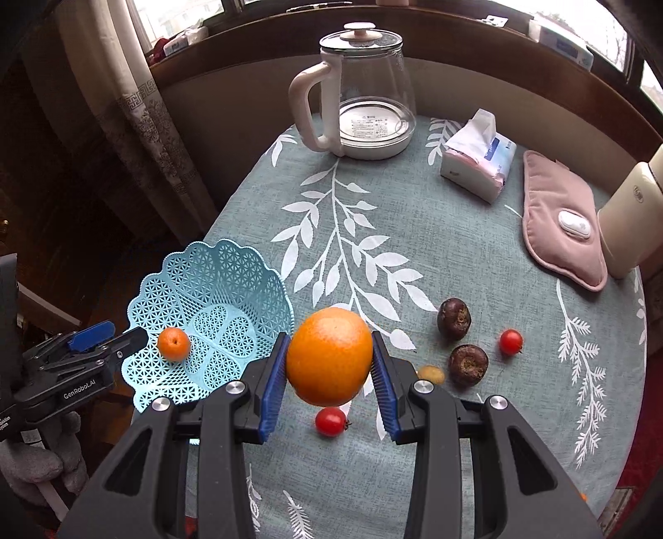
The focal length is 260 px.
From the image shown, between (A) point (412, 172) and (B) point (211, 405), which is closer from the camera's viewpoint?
(B) point (211, 405)

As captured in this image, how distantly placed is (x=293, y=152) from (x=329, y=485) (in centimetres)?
45.6

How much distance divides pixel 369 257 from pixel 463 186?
7.27 inches

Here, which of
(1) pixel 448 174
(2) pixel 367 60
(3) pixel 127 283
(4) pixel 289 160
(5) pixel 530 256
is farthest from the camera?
(3) pixel 127 283

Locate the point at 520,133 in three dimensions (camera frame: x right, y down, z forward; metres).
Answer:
(0.397, -0.291, 0.359)

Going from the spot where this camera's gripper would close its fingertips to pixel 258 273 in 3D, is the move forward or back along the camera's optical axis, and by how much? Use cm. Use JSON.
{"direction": "forward", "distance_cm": 13.4}

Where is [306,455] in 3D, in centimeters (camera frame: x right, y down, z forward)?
(-2.3, 18.3, 20.7)

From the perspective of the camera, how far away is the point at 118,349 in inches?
5.29

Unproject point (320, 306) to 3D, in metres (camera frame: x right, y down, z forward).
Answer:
(-0.010, 0.036, 0.275)

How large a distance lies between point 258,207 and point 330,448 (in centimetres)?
30.8

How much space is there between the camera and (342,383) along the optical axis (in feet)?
0.30

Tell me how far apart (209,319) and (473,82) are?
0.59m

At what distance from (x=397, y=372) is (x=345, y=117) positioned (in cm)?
41.1

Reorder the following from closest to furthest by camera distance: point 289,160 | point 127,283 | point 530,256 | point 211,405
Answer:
point 211,405
point 530,256
point 289,160
point 127,283

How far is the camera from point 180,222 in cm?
108.1

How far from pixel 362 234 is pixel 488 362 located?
0.670 feet

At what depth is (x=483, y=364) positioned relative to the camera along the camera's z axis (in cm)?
20.4

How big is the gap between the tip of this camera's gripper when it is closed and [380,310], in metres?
0.15

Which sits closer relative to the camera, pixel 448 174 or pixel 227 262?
pixel 227 262

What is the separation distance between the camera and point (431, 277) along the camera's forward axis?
27.1 cm

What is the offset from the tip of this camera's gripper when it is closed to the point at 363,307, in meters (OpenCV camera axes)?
(0.035, 0.000, 0.140)

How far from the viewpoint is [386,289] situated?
273mm

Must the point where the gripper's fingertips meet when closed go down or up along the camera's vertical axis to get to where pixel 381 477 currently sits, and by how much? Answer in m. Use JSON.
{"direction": "down", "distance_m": 0.164}

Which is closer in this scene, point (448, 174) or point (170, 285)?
point (170, 285)

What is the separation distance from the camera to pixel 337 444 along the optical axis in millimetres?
210

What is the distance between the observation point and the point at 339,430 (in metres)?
0.20

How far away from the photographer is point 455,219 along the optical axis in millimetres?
294
